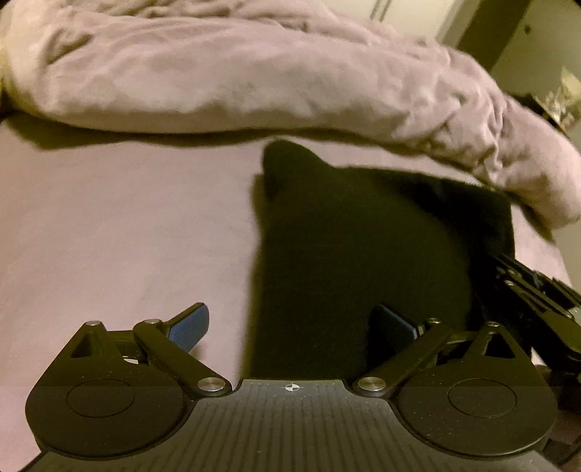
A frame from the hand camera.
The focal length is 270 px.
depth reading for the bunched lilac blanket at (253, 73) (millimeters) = 268
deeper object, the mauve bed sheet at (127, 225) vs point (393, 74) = point (393, 74)
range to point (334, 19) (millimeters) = 495
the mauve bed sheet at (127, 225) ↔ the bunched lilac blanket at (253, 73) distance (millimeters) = 214
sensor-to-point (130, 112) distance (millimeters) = 245
